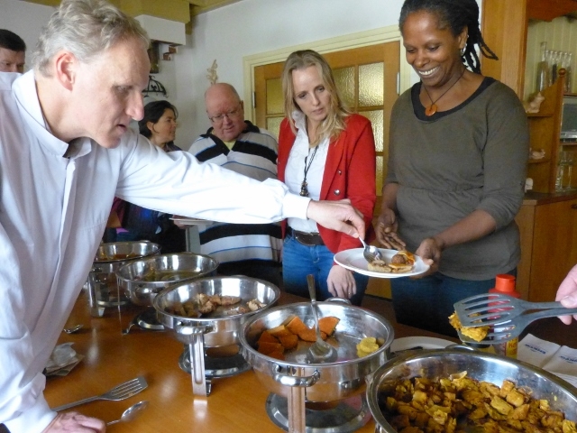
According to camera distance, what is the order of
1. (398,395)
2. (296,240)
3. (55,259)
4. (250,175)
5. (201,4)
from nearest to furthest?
(398,395)
(55,259)
(296,240)
(250,175)
(201,4)

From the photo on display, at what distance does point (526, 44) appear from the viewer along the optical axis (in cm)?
285

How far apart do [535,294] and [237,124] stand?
2.30 meters

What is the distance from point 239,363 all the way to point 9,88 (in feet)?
2.75

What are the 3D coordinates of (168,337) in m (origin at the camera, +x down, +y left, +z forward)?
(0.36, 0.35, 1.37)

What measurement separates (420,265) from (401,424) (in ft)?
1.93

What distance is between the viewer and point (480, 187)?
4.91 ft

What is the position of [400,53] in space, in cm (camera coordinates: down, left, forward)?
(-111, -77, 318)

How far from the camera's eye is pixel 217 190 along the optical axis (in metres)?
1.39

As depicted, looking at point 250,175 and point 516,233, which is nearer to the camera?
point 516,233

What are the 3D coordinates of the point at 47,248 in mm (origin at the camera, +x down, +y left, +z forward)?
(73, 551, 1066)

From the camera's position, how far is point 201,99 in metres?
4.62

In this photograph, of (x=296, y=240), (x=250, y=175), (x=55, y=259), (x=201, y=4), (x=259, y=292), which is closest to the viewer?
(x=55, y=259)

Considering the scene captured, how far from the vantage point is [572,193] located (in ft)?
10.7

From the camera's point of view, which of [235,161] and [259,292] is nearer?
[259,292]

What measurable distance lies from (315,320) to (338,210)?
341mm

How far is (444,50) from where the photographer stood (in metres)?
1.43

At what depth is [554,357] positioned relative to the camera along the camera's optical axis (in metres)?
1.15

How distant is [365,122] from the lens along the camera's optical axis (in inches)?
68.9

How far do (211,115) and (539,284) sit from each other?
7.98ft

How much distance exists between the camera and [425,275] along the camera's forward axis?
1.52 metres

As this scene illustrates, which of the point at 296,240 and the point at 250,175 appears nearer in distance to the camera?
the point at 296,240

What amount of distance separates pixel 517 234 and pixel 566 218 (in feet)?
6.67
